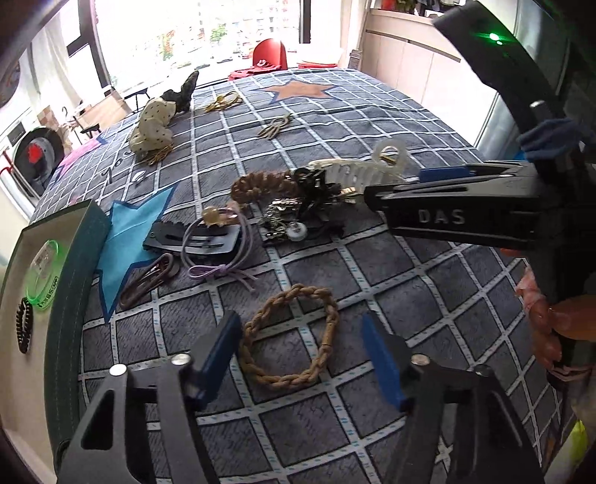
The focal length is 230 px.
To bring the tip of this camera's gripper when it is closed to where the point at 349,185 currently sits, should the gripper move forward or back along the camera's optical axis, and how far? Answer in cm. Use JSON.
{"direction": "forward", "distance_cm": 3.4}

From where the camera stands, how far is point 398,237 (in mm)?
154

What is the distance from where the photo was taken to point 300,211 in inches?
6.03

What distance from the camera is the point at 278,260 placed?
0.145 meters

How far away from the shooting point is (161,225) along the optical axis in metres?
0.154

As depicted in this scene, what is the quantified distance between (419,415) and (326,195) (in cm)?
13.9

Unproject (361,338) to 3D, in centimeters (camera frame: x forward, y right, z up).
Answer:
(11.8, 3.3, -4.6)

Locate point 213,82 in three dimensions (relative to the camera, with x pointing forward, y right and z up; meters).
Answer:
(1.468, -0.753, 1.488)

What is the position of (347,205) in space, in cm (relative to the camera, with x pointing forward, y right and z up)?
(16.9, 3.6, 3.7)

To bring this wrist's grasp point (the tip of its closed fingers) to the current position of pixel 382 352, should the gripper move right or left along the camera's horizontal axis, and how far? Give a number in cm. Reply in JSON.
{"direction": "right", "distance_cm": 3.4}

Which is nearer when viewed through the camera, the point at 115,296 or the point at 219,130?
the point at 115,296

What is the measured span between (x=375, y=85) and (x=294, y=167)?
1.128 ft

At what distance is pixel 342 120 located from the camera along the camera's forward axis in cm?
24.6

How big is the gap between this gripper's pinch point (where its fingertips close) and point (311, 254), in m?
0.039

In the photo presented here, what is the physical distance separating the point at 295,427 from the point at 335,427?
0.068 feet

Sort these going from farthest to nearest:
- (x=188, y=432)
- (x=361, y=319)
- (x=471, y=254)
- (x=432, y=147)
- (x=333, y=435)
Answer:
(x=432, y=147)
(x=471, y=254)
(x=361, y=319)
(x=333, y=435)
(x=188, y=432)

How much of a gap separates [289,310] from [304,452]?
8.2 cm

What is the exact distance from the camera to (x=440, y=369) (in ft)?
0.217

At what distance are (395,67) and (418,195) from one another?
1875mm

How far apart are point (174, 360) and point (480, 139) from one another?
1222mm

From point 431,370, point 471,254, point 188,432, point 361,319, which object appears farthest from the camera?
point 471,254

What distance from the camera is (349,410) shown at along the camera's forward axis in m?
0.098

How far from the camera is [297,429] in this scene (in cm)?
9.3

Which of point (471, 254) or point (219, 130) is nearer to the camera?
point (471, 254)

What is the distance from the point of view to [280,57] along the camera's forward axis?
1155mm

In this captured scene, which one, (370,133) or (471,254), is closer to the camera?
(471,254)

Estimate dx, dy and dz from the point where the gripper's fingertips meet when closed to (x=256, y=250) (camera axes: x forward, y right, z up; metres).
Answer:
(0.018, -0.029, 0.037)
